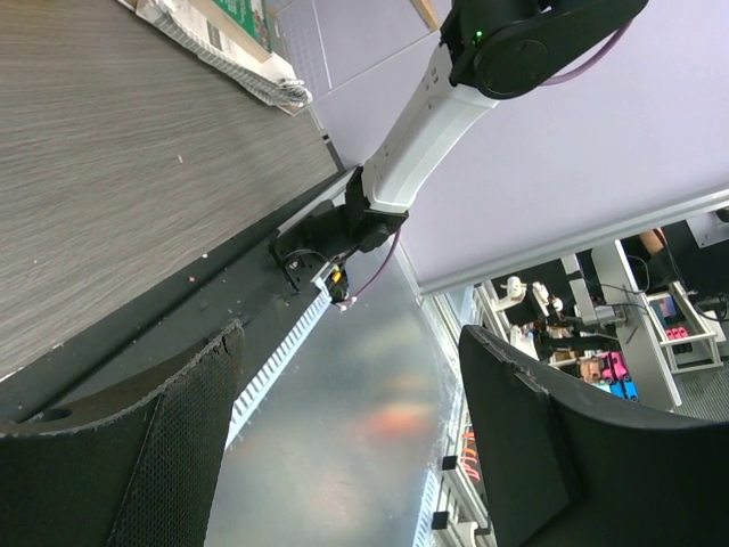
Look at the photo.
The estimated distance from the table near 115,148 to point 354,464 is 0.446 m.
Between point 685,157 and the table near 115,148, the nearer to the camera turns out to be the table near 115,148.
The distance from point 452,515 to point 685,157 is 0.719 m.
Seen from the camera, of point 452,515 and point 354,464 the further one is point 452,515.
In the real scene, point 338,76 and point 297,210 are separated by 0.342 m, point to point.
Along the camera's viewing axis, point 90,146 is 0.377 m out.
